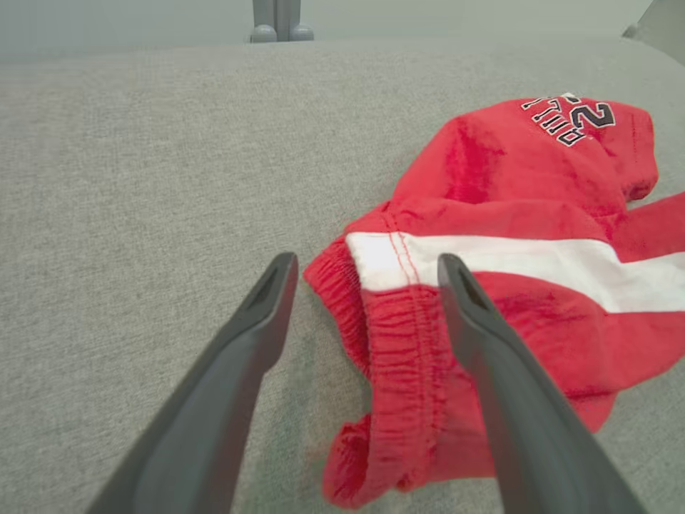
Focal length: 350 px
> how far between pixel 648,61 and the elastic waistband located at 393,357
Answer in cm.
About 58.4 cm.
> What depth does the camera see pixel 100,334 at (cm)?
It's 15.2 cm away.
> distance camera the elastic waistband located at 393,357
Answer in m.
Around 0.106 m.
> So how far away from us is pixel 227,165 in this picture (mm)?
Close to 209 mm.
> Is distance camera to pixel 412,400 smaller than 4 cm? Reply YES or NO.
NO
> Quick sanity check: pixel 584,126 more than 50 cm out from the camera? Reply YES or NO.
NO
